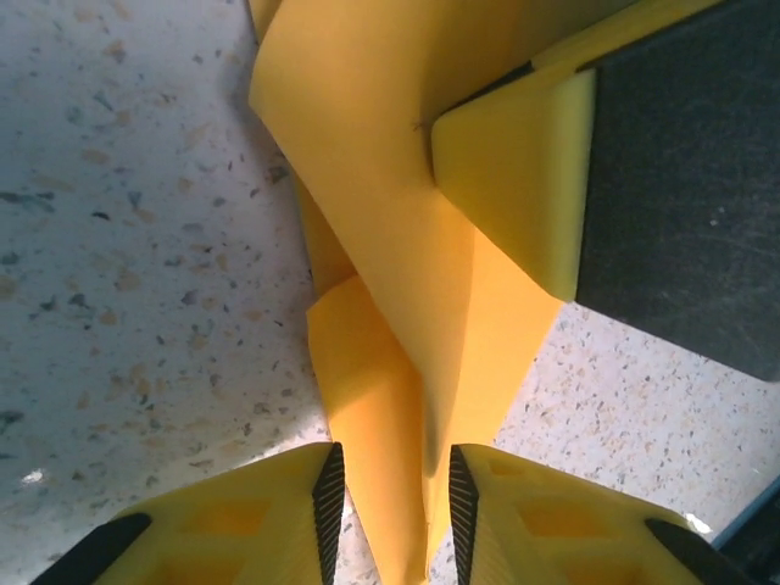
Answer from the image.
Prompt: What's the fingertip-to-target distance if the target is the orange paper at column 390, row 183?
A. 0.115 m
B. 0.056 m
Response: B.

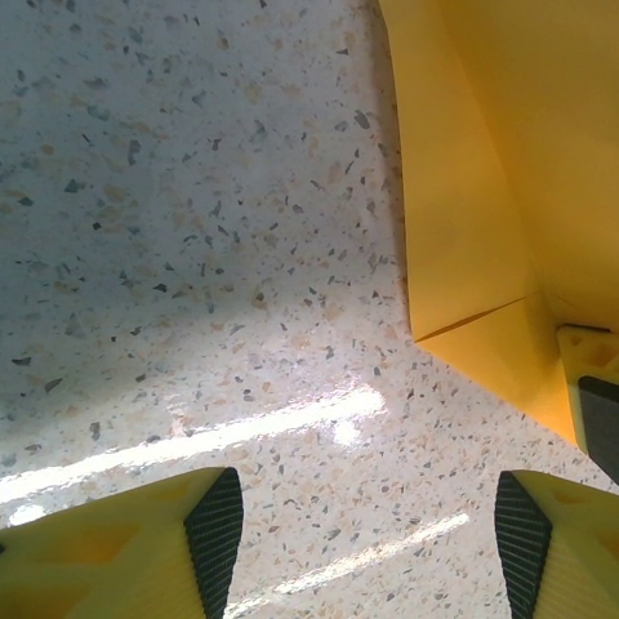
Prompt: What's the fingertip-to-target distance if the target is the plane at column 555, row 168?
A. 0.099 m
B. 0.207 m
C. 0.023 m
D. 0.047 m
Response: A.

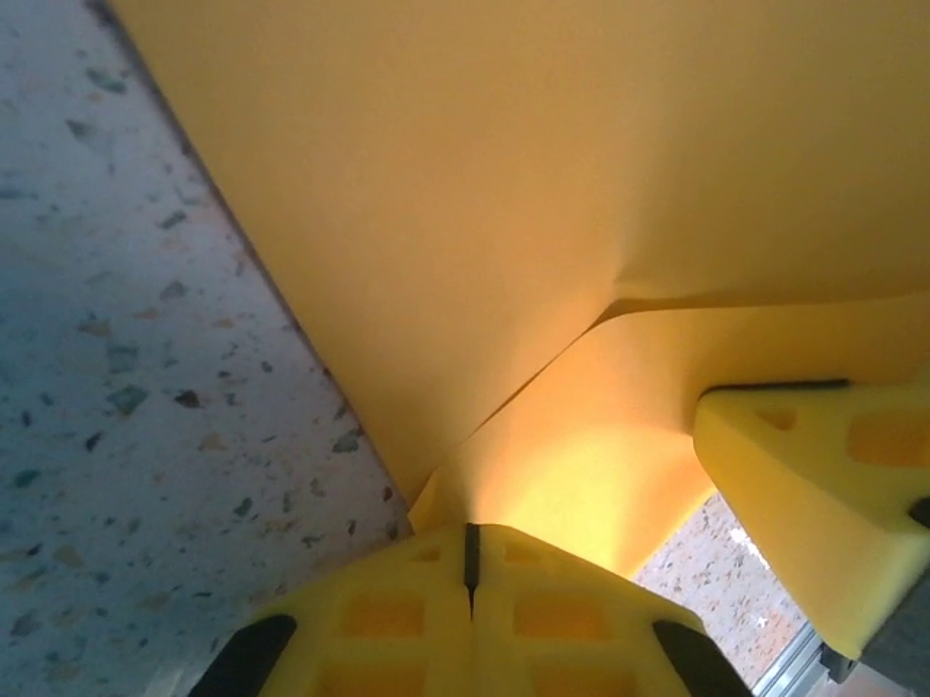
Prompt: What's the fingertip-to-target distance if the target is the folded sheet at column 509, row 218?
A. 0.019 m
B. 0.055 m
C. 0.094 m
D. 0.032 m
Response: B.

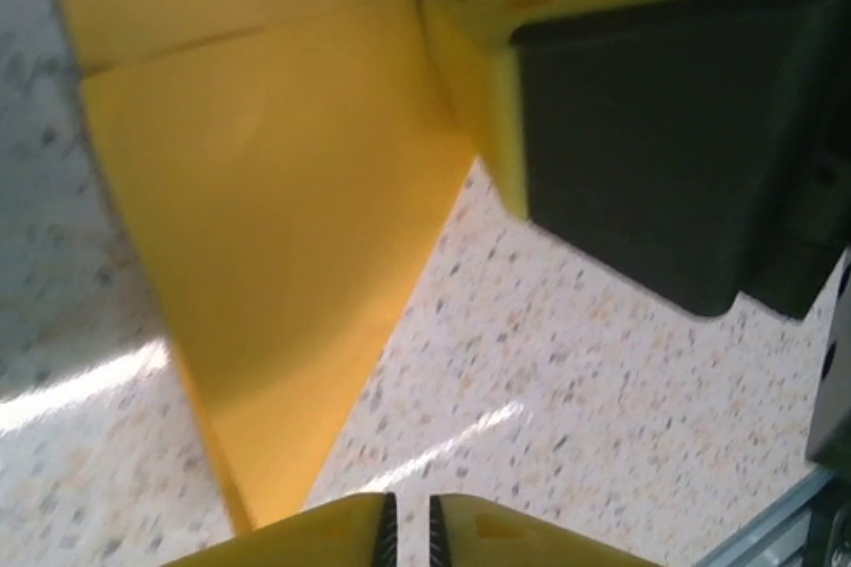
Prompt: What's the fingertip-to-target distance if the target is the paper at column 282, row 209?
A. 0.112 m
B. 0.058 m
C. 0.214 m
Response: B.

